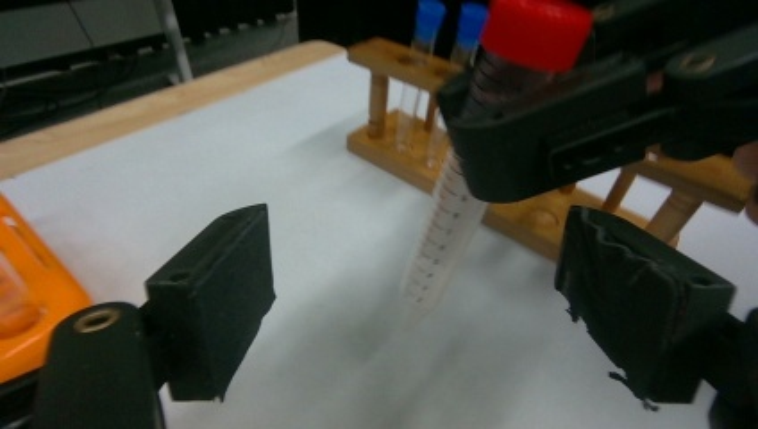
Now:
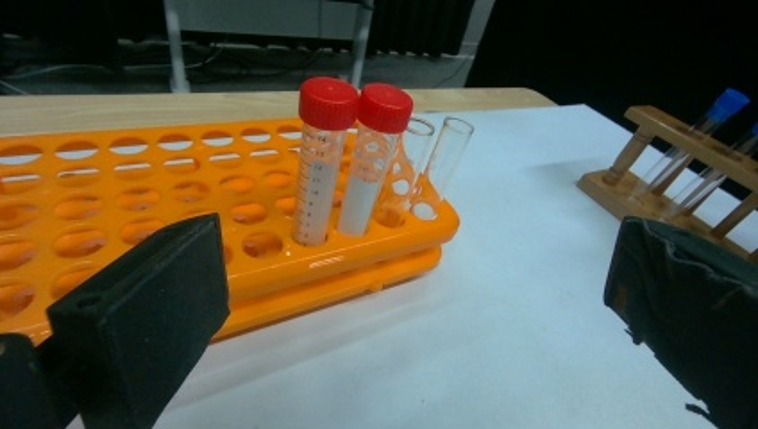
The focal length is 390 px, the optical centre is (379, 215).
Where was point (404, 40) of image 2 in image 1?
[229, 11]
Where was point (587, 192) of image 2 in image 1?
[359, 153]
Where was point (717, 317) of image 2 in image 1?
on the gripper
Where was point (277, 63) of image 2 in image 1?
[91, 83]
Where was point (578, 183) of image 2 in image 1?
[347, 146]
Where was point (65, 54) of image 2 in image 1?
out of view
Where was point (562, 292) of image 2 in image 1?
[311, 307]
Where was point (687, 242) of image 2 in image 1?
on the gripper
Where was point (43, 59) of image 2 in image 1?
out of view
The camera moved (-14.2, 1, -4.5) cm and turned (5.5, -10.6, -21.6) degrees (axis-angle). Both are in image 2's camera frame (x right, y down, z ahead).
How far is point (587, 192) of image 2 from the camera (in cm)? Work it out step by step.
In image 1: (359, 153)
Lens distortion: small
Corrected for the turn = (359, 153) rotated by (-5.5, 10.6, 21.6) degrees = (447, 200)
Parallax in x = 447 - 587 = -140 px
Pixels from centre = 447 - 379 = 68 px
Depth = (focal length * move right - pixels from centre * move ahead) / parallax = (390 * (-14.2) - 68 * (-4.5)) / (-140) = (-5538 - (-306)) / (-140) = -5232 / (-140) = 37.4 cm
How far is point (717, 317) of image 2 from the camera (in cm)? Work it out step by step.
In image 1: it moves with the camera, so can't triangulate
Depth ≈ 6.1 cm
